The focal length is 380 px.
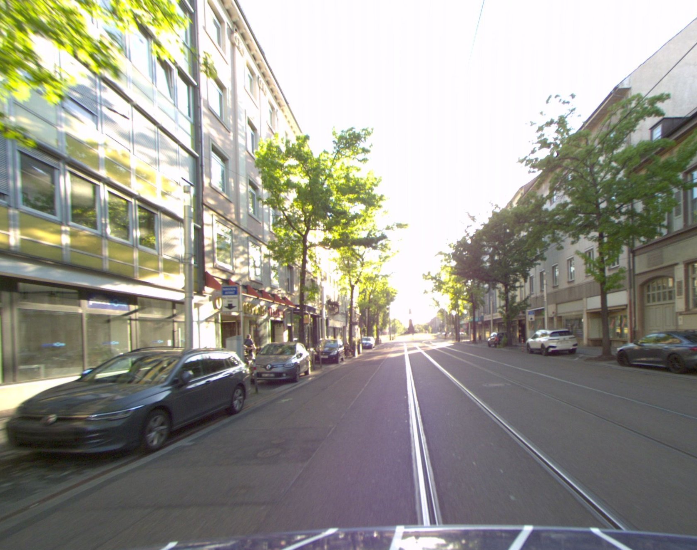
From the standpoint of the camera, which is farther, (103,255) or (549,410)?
(103,255)

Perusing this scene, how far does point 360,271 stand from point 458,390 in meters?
27.1

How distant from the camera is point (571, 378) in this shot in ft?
37.6

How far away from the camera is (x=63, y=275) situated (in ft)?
35.6

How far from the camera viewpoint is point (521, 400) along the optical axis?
813cm

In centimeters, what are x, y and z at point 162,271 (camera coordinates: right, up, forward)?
(-672, -3, 1533)

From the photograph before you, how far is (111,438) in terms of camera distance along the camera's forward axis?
5146mm

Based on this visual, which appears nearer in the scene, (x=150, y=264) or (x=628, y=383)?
(x=628, y=383)

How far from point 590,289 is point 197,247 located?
85.2 ft

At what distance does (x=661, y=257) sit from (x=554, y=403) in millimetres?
17103

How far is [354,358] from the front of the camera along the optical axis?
27924 mm

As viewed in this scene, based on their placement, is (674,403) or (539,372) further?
(539,372)

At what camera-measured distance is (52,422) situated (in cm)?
520

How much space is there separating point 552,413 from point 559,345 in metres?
17.0

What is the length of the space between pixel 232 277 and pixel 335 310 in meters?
26.0

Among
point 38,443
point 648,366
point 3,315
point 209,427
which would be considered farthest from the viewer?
point 648,366

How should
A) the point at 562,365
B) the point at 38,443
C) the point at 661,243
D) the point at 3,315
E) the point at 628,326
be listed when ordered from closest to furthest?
the point at 38,443 < the point at 3,315 < the point at 562,365 < the point at 661,243 < the point at 628,326

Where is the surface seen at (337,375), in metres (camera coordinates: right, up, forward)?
(-0.43, -4.41, 16.25)

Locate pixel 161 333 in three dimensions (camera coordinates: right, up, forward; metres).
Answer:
(-7.96, -2.69, 17.55)

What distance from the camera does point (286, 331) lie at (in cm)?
2916

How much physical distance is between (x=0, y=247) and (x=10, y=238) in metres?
0.30

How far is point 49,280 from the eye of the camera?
34.3 ft

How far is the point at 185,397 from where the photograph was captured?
6.56 m
